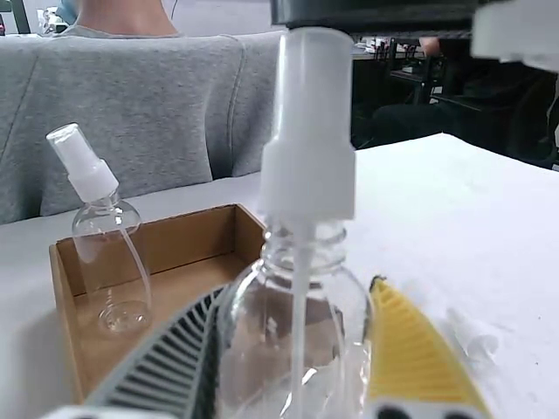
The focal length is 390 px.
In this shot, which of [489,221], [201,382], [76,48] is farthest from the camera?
[489,221]

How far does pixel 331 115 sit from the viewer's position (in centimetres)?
9.0

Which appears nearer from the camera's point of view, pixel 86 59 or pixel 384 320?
pixel 384 320

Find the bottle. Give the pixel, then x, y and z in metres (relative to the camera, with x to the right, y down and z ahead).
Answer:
(297, 324), at (0.004, 0.028, 0.099)

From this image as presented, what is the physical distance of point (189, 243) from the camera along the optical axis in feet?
1.286

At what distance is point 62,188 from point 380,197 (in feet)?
1.367

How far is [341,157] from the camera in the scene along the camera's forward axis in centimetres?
9.1

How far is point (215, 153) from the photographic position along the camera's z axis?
1.938 feet

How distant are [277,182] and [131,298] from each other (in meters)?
0.267

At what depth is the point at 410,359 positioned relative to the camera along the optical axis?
91 mm

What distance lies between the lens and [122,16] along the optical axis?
53.7cm

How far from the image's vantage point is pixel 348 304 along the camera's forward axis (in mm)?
103

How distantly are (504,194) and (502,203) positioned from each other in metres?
0.035

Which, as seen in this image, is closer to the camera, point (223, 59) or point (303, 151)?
point (303, 151)

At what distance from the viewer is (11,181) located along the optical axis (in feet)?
1.432

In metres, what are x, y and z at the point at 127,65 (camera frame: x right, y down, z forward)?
(-0.170, -0.162, 0.439)

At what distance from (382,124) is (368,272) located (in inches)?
61.70

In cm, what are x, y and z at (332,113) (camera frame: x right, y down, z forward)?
(1.2, -2.2, 9.0)
